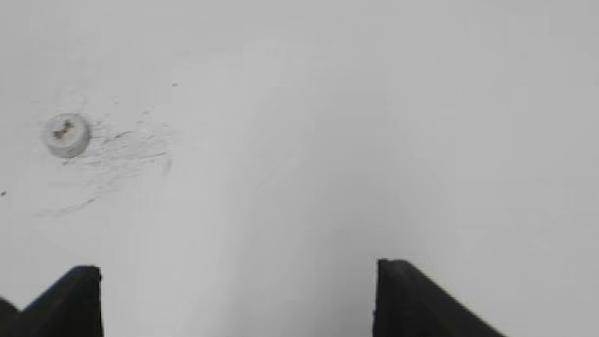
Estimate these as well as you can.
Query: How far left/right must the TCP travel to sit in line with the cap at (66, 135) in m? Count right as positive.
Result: -0.113
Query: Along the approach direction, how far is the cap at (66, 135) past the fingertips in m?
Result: 0.253
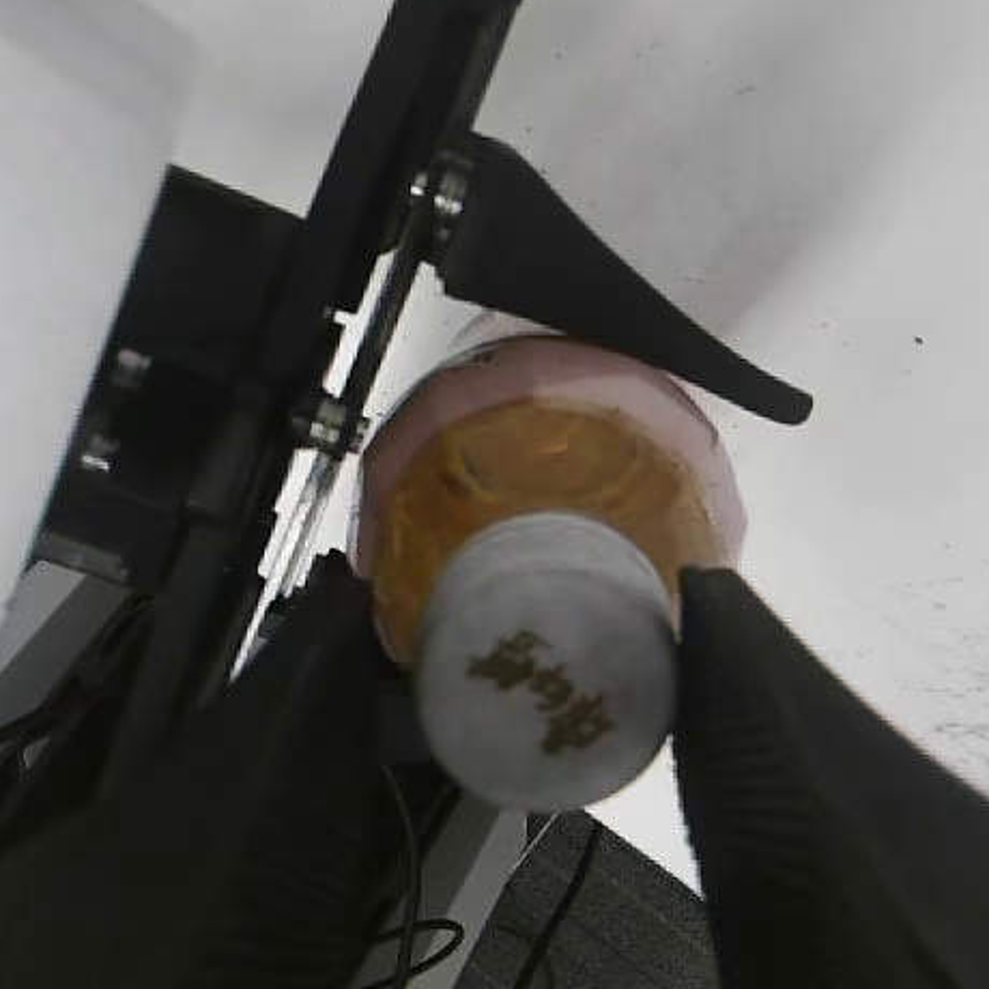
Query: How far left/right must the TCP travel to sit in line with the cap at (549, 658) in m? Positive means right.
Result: 0.002
